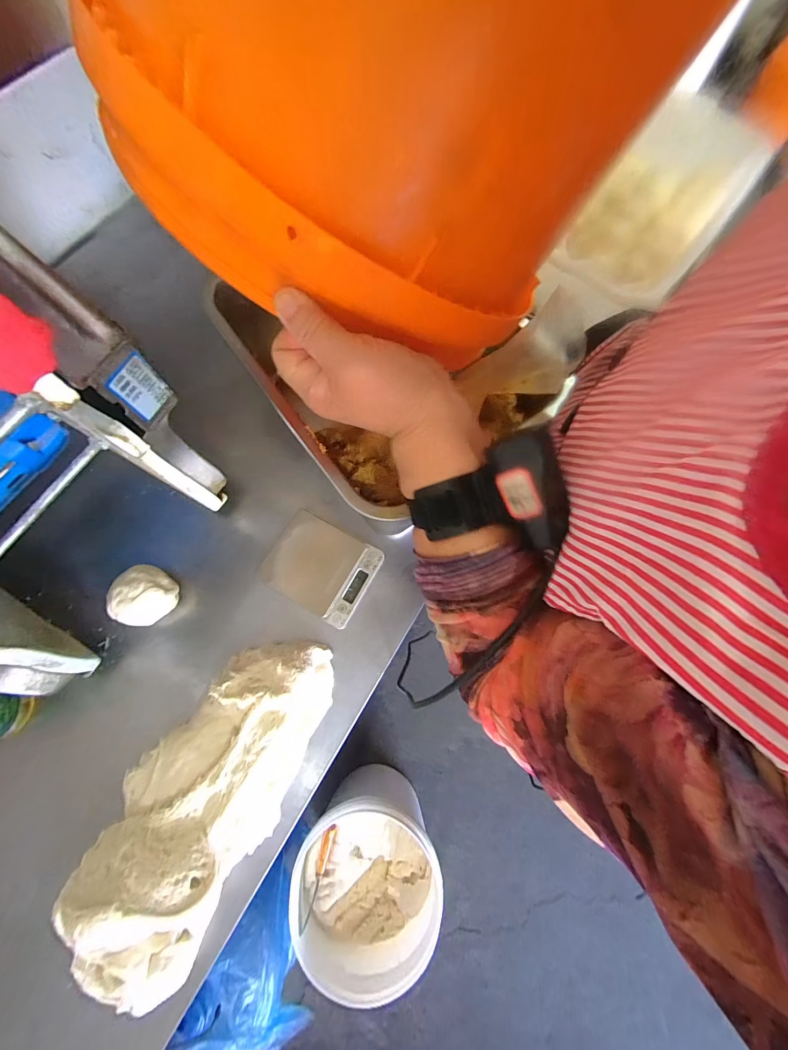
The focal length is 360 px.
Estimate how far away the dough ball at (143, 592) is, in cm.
41.4
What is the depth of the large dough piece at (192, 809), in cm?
34.4
